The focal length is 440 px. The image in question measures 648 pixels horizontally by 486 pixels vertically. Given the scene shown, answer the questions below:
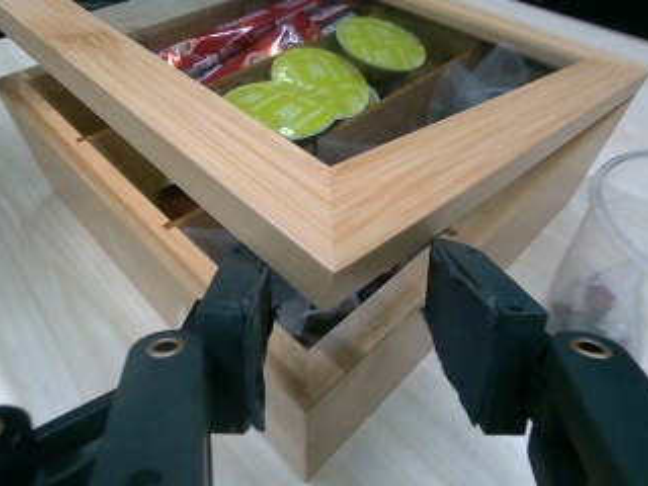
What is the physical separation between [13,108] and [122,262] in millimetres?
91

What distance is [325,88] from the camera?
22.6 centimetres

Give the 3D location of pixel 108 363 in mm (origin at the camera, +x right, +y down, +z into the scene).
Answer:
(-98, 55, 196)

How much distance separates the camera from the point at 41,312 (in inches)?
8.32

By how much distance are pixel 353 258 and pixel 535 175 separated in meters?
0.138

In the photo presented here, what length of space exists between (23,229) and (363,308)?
0.220 m

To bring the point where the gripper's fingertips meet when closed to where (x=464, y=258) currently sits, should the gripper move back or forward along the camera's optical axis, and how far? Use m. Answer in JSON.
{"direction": "back", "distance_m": 0.025}

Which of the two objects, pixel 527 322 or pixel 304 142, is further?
pixel 304 142

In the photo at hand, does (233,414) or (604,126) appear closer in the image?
(233,414)

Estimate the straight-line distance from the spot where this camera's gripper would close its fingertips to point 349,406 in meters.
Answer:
0.057

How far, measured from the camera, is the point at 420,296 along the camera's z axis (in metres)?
0.130

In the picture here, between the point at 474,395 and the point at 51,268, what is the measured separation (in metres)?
0.231

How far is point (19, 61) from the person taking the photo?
14.75 inches

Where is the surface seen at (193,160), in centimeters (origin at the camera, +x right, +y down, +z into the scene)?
(-2.8, -1.7, 9.3)

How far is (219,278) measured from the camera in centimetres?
8.0

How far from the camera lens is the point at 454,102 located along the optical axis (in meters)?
0.210

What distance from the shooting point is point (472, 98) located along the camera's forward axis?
207mm

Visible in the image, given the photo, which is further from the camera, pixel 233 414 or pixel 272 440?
pixel 272 440

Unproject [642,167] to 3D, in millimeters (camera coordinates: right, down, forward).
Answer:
(113, -27, 158)

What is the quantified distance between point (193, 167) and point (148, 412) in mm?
56

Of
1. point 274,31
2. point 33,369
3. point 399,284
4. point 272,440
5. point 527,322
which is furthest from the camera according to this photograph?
point 274,31

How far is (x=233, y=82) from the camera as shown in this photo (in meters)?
0.220

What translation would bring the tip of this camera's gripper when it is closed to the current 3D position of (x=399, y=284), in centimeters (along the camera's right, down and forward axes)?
(1.6, 0.6, 1.6)

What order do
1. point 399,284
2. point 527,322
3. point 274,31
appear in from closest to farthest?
point 527,322
point 399,284
point 274,31

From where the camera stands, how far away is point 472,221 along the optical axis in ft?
0.521

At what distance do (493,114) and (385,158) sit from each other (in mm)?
73

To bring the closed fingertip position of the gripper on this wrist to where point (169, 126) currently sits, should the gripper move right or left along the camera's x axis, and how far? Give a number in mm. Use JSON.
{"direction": "left", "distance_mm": 42}
